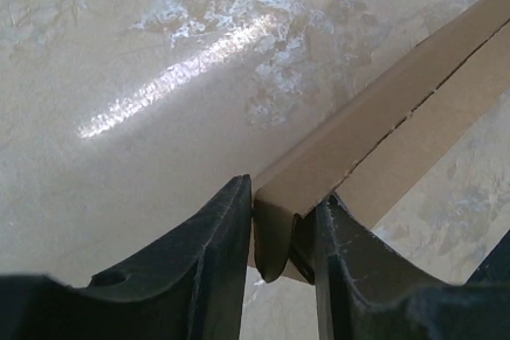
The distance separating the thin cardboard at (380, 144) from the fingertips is 36 millimeters.
